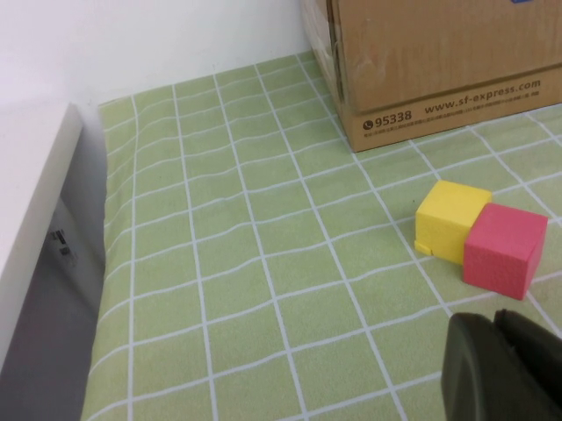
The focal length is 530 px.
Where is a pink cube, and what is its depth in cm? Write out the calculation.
Position in the image: (504, 243)
Endpoints: (490, 289), (515, 209)
Apparent size = √((515 - 490)² + (289 - 209)²) = 84 px
Actual size ≈ 5.1 cm
Distance = focal length · actual size / apparent size = 530 · 5.1 / 84 = 32.2 cm
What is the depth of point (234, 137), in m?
0.511
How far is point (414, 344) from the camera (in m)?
0.307
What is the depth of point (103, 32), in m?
0.573
